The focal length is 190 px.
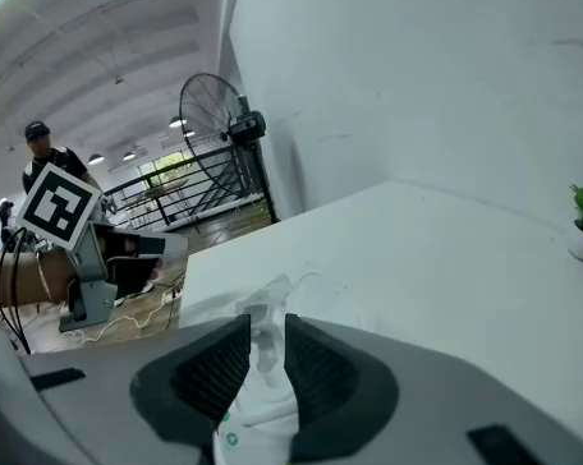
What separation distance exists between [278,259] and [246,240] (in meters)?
0.114

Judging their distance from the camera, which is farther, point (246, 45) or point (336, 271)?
point (246, 45)

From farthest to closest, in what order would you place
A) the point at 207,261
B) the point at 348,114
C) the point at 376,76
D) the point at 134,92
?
the point at 134,92 → the point at 348,114 → the point at 376,76 → the point at 207,261

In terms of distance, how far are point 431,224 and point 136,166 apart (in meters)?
5.557

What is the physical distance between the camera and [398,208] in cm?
38.2

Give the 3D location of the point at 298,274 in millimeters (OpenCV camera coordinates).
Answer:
(11, 60, 278)

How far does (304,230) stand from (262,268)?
128 mm

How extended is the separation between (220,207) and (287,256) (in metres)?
2.997

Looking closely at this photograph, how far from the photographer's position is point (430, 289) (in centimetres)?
20.2

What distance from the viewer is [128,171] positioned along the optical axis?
3726mm

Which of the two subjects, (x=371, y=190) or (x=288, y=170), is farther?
(x=288, y=170)

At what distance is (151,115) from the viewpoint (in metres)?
3.345

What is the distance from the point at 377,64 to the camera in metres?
0.392

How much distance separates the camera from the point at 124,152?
3577mm

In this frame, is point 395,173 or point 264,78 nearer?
point 395,173

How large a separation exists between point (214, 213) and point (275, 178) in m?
1.742

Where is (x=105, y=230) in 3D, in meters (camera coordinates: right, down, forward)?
(-0.194, 0.000, 0.151)

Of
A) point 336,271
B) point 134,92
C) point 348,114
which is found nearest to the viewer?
point 336,271

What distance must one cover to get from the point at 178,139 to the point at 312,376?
17.013ft

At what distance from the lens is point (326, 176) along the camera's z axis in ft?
2.909

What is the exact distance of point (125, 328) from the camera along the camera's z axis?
1.295m

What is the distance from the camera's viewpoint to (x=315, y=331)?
0.300 ft

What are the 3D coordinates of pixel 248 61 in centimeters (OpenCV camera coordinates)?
(-30.2, -132.1, 116.1)
